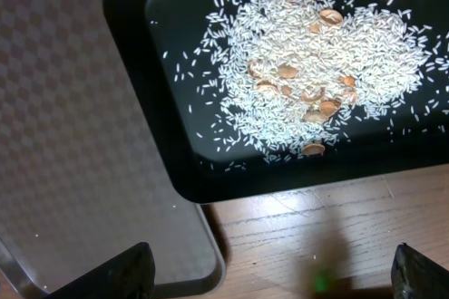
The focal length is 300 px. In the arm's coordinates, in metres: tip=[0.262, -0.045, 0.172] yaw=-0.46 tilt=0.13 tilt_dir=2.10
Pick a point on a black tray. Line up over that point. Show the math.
Black tray: pixel (379, 152)
Going straight down, the gripper lands at: (292, 130)
Error right in the image ≈ 0.078 m
Error up in the image ≈ -0.017 m
Image right, in the arm's axes = (cos(yaw), sin(yaw)) = (cos(-0.46), sin(-0.46)) = (0.896, -0.444)
Image up, in the arm's axes = (-sin(yaw), cos(yaw)) = (0.444, 0.896)
Move = error right × image right + error up × image up = 0.078 × (0.896, -0.444) + (-0.017) × (0.444, 0.896) = (0.062, -0.050) m
Goal = tip + move = (0.262, -0.045) + (0.062, -0.050) = (0.324, -0.095) m
Length of the move = √(0.062² + (-0.050)²) = 0.080 m
Already lined up (within 0.02 m)? 0.080 ≥ 0.02, so no
